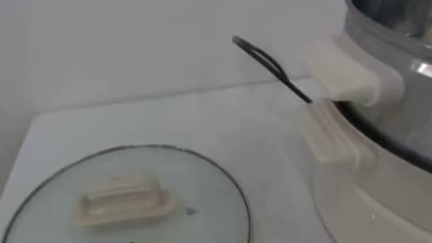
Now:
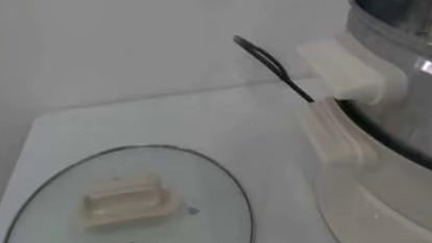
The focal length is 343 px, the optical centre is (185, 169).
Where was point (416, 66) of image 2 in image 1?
[413, 69]
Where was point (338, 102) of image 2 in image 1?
[335, 103]
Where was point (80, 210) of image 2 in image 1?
[78, 210]
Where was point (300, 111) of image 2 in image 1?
[297, 112]
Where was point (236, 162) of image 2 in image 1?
[234, 162]
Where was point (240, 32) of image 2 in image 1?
[238, 33]
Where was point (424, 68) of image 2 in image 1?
[420, 70]
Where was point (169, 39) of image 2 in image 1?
[168, 40]
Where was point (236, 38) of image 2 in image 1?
[234, 39]
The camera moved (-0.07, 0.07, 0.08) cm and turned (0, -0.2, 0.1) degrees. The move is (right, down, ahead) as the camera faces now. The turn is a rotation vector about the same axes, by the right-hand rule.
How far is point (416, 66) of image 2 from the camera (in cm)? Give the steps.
Same point in image 1: (413, 69)
Lens distortion: small
With the camera's turn undone = (413, 69) rotated by (0, 0.2, -0.1) degrees = (415, 68)
Shift in y = 68 - 66 = 2 px, too small to triangulate
Estimated depth ≈ 21.2 cm
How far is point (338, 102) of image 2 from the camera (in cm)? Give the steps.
Same point in image 1: (335, 103)
Lens distortion: small
With the camera's turn undone = (335, 103) rotated by (0, 0.2, -0.1) degrees = (336, 103)
Shift in x = 336 - 338 = -2 px, too small to triangulate
Estimated depth ≈ 29.4 cm
